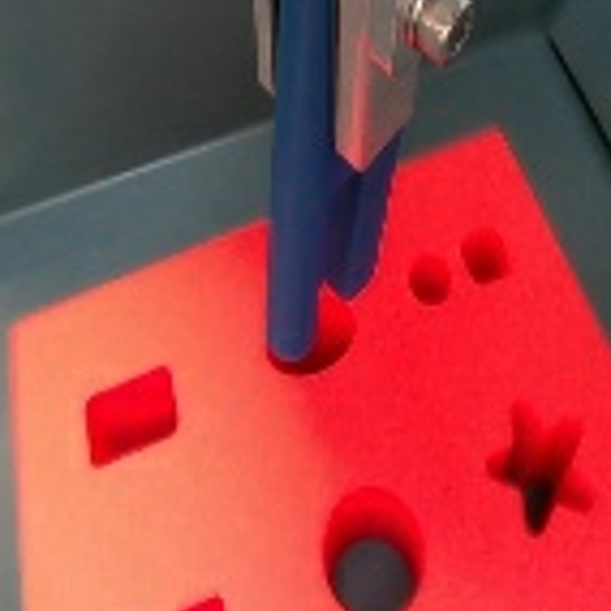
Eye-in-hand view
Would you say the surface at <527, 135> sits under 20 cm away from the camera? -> nope
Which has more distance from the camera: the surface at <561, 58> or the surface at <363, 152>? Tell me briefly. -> The surface at <561, 58> sits farther back.
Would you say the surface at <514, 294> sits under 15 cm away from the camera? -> nope
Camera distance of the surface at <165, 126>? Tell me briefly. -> It's about 36.9 cm away.
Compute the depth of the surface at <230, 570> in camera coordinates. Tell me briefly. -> Roughly 24.1 cm.
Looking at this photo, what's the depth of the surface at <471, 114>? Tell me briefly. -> It's about 37.8 cm away.
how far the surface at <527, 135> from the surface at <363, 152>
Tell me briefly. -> My estimate is 26.5 cm.
